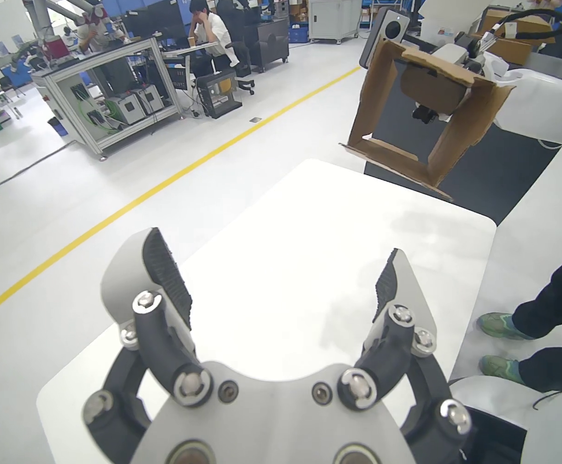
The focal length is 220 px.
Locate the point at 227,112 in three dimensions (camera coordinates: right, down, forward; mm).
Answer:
(-693, -1552, 2837)

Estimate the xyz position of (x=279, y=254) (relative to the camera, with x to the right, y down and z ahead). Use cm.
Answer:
(-0.3, 5.8, 56.1)

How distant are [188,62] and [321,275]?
319.0 cm

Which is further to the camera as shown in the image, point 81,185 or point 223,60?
point 223,60

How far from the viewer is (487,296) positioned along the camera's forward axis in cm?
107.2

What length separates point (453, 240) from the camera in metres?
0.529

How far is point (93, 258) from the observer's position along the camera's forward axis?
1501 millimetres

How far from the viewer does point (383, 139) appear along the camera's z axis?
1161 mm

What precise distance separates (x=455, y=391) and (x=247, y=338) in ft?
2.281

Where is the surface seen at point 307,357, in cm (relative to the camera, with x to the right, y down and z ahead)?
(5.0, 23.5, 40.4)

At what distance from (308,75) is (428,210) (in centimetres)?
381.6

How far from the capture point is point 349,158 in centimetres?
198.5

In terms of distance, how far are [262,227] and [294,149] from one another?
171.1 centimetres

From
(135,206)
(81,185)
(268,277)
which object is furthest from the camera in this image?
(81,185)

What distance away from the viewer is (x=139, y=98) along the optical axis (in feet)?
7.948

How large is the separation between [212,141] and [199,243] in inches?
55.19

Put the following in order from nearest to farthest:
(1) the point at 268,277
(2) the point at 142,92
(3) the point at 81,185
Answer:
(1) the point at 268,277 < (3) the point at 81,185 < (2) the point at 142,92

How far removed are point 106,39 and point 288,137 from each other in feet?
8.136

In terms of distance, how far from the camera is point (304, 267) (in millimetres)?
529

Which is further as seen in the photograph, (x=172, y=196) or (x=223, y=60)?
(x=223, y=60)

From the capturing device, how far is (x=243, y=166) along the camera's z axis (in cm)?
203.0

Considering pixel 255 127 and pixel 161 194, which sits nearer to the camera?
pixel 161 194

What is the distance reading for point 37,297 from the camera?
1333 millimetres
